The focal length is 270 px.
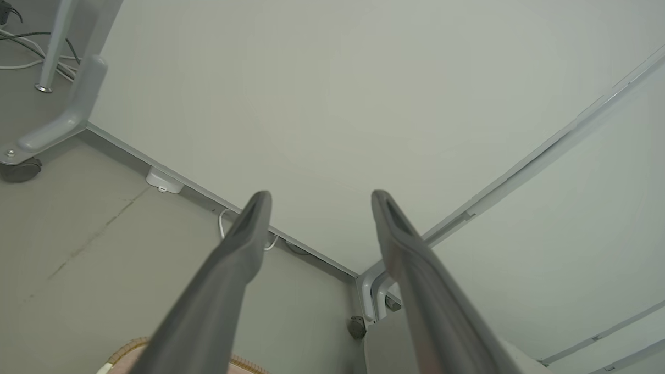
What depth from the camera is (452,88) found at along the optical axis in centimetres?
61.8

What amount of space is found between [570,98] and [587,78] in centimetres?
5.4

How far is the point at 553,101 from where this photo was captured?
642 millimetres

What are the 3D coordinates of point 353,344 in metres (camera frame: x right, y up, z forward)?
(0.067, -0.485, 0.837)

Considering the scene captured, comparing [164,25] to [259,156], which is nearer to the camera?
[164,25]

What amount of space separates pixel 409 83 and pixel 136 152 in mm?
695

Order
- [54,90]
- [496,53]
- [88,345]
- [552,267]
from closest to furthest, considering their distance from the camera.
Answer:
[88,345], [496,53], [54,90], [552,267]

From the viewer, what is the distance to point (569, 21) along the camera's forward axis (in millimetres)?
543

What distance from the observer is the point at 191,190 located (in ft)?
2.658

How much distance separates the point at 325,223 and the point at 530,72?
649mm

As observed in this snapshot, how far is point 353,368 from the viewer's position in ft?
2.519

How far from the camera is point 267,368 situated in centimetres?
60.3

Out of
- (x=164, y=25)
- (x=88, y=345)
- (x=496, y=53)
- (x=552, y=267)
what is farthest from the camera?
(x=552, y=267)

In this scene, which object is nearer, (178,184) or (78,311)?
(78,311)

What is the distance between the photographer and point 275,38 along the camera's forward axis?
548 mm

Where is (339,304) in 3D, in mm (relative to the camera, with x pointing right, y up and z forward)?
(27, -394, 911)

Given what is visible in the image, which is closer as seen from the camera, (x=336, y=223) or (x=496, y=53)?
(x=496, y=53)

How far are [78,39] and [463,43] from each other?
99.8 centimetres

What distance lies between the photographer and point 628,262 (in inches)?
38.05

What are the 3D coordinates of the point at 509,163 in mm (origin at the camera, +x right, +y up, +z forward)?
(494, 66, 739)

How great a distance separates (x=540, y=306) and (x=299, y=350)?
103.0 centimetres

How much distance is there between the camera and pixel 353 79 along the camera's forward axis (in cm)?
59.9

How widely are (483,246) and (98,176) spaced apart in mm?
1138
